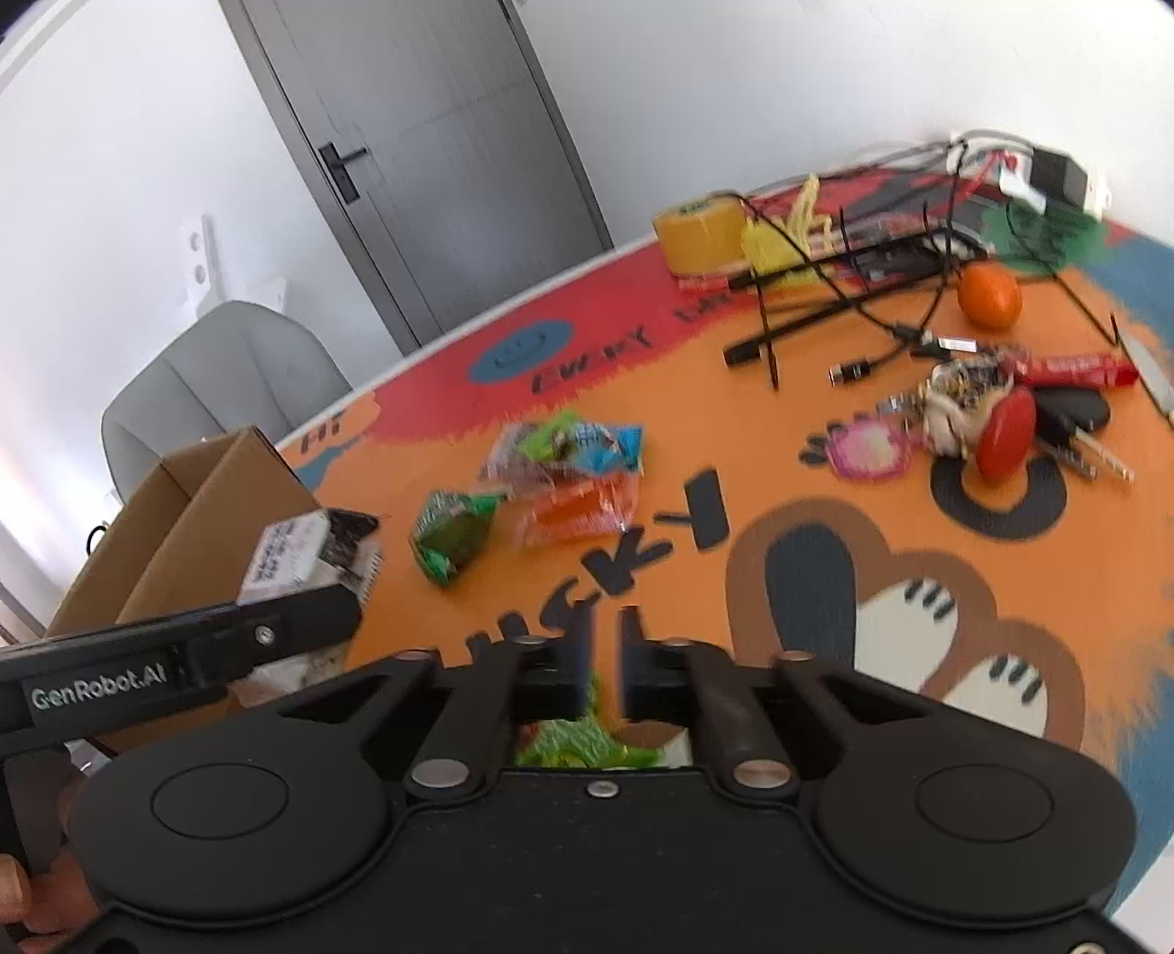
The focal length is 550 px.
Question: In the horizontal range covered by the yellow tape roll and the green snack packet @ (450, 531), is the green snack packet @ (450, 531) at the left or right end?
Answer: Left

Question: If a background remover erased everything farther away than the nearer of the yellow tape roll and the green snack packet @ (450, 531), would the yellow tape roll survive?
Answer: No

Question: On a mirror-reversed display of this view, which side of the green snack packet @ (450, 531) would the yellow tape roll show up on, right or left?
Answer: Left

Question: If this photo were converted to a disparity image with closer points shown lighter, which would be darker, the yellow tape roll or the green snack packet @ (450, 531)?
Answer: The yellow tape roll

Question: If the centre marker had to be moved to sit on the box @ (177, 551), should the marker go right or left?
Answer: Left

